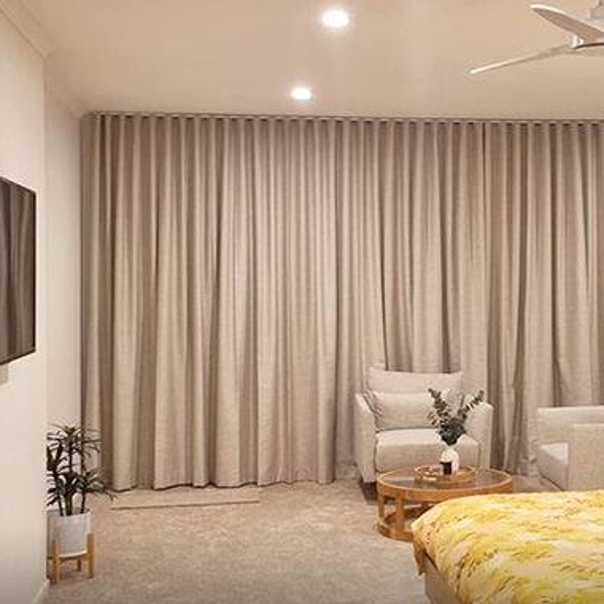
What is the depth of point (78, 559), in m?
4.875
